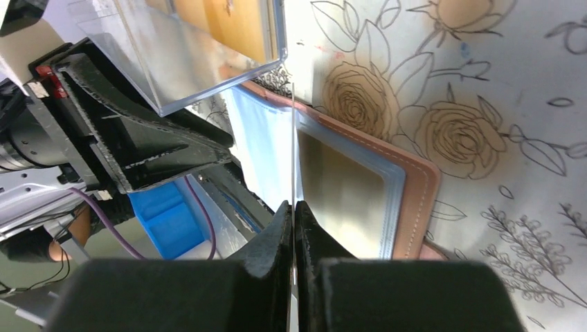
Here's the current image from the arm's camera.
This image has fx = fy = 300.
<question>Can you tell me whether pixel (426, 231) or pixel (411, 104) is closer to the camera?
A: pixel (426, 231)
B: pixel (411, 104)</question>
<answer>B</answer>
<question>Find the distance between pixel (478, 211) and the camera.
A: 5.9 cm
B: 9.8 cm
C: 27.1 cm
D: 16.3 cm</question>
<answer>B</answer>
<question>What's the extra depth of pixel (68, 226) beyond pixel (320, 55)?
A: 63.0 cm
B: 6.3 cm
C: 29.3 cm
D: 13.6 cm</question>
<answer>A</answer>
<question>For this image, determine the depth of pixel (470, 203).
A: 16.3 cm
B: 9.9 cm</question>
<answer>B</answer>
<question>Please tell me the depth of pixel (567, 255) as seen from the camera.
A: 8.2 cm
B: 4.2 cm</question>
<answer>A</answer>
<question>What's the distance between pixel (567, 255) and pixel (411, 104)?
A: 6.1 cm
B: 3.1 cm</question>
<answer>A</answer>
